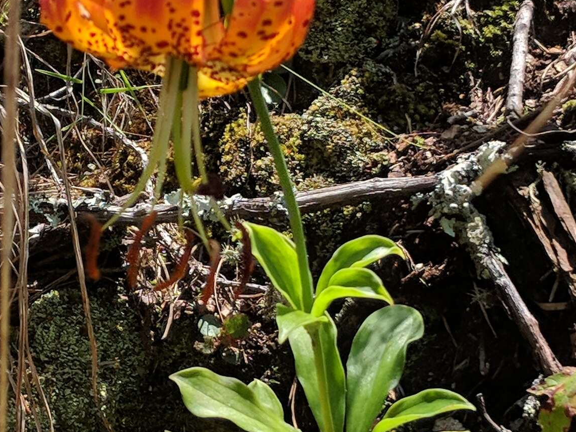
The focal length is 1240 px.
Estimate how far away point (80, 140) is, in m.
0.609
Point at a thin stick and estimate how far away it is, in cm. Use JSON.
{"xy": [265, 204], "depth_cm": 56.0}
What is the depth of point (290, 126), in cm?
59.8
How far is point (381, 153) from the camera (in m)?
0.584
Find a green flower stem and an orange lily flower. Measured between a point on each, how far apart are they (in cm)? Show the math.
Green flower stem: at (287, 192), depth ≈ 41.2 cm
Orange lily flower: at (183, 31), depth ≈ 39.4 cm
Gap across the image ≈ 6.1 cm
Depth gap = 41.2 - 39.4 = 1.8 cm
Straight-line distance = √(gap across the image² + depth gap²) = √(6.1² + 1.8²) = 6.4 cm
